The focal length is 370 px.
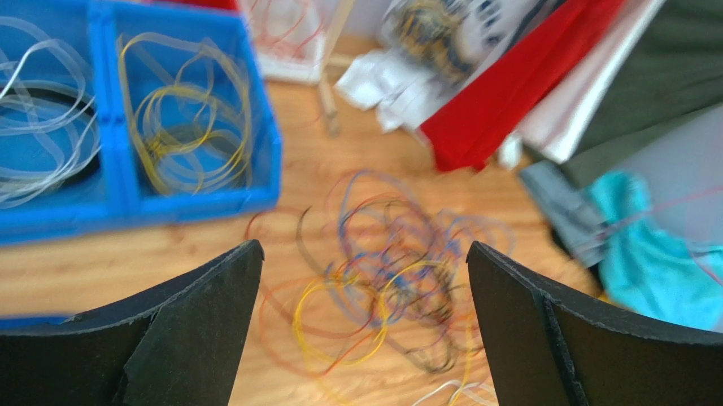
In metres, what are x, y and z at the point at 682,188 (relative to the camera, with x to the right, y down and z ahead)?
(0.586, -0.034, 0.674)

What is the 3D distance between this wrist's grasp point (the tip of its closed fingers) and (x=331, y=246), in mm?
336

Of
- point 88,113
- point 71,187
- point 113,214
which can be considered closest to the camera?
point 113,214

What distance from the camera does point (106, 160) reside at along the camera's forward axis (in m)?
0.315

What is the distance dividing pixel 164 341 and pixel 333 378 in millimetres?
361

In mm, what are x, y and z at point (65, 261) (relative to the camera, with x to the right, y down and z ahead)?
(-293, 54, 353)

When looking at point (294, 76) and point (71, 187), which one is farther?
point (294, 76)

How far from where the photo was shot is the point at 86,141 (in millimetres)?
411

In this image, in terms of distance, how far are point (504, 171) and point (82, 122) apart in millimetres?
672

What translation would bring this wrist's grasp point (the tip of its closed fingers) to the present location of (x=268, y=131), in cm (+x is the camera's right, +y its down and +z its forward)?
(-10.6, -10.1, 24.8)

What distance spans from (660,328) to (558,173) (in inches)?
29.04

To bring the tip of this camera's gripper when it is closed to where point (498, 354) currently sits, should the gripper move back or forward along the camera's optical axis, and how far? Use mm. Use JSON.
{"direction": "back", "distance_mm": 34}

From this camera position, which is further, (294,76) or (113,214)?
(294,76)

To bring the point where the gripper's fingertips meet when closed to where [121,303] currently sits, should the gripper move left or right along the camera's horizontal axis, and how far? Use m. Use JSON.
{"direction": "left", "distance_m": 0.057}

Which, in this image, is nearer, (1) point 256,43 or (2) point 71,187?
(2) point 71,187

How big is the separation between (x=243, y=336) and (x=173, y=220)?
0.311 m

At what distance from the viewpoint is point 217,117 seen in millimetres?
497

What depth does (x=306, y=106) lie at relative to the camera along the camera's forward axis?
1.934 ft

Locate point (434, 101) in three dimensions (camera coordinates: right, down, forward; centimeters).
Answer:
(12.2, -19.0, 66.3)

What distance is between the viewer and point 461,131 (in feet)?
1.468

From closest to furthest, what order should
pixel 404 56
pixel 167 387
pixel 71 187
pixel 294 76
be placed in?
pixel 167 387 → pixel 71 187 → pixel 294 76 → pixel 404 56

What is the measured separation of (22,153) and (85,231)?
4.71 inches

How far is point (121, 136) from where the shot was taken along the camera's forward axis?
1.055ft

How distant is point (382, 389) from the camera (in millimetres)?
416

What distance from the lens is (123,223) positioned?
14.33 inches

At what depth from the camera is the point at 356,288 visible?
1.525 feet

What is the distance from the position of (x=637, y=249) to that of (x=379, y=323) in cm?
48.7
